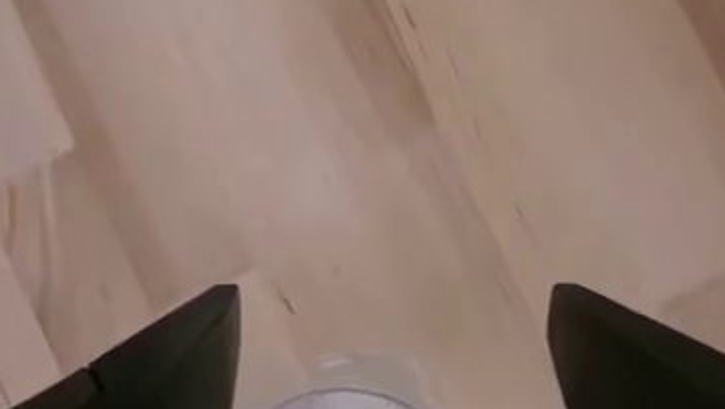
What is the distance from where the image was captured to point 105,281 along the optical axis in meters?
0.265

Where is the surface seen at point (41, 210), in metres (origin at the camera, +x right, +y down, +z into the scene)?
(-0.133, 0.002, 0.266)

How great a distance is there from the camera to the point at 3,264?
266 millimetres

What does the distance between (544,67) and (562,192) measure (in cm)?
5.1

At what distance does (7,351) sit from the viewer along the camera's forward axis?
10.39 inches

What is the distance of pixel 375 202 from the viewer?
0.265 metres

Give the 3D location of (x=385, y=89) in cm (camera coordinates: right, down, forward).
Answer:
(0.9, -4.7, 26.7)

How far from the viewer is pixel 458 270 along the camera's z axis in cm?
26.3

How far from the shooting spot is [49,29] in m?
0.270

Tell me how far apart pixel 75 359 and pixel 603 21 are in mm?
255

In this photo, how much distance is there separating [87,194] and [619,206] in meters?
0.216

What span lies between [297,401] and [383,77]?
13.5 centimetres

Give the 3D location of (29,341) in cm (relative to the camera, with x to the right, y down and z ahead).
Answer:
(-13.7, 5.6, 26.4)

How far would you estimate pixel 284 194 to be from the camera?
26.5cm

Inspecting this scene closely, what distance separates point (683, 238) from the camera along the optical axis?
10.32 inches

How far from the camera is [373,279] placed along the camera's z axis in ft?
0.864

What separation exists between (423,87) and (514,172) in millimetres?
50

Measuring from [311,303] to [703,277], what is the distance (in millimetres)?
156
